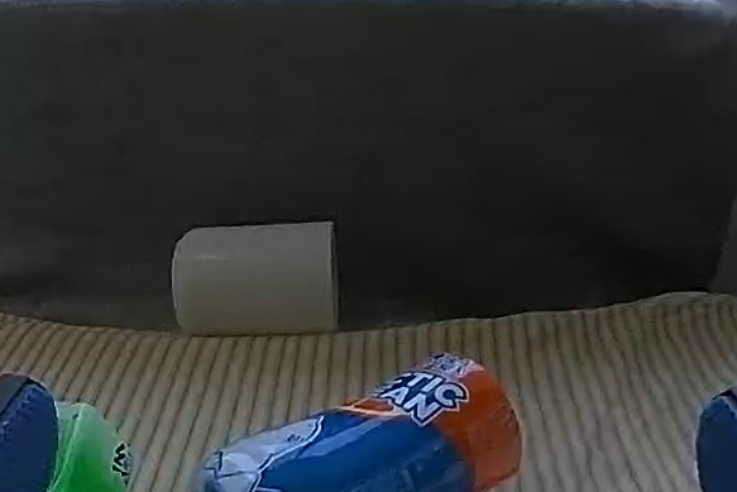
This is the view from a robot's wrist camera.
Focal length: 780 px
3D distance between the white roll seen at (237, 277) and the grey cushion seen at (503, 147) (cm) = 18.2
the white roll seen at (237, 277) length estimate (cm) = 9.9
width of the white roll seen at (237, 277) (cm) = 6.5
the white roll seen at (237, 277) observed depth (cm) = 45.4
